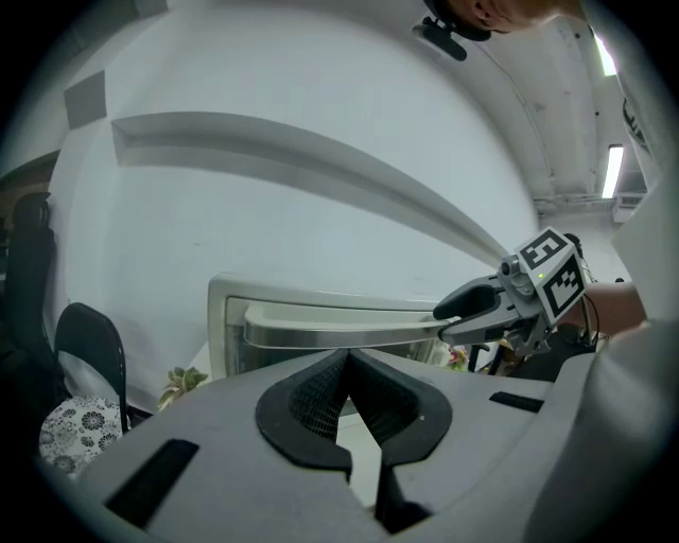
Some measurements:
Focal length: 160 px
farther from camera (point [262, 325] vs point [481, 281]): Point [481, 281]
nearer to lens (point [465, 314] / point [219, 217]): Point [465, 314]
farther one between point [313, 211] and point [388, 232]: Point [388, 232]
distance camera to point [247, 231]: 53 centimeters
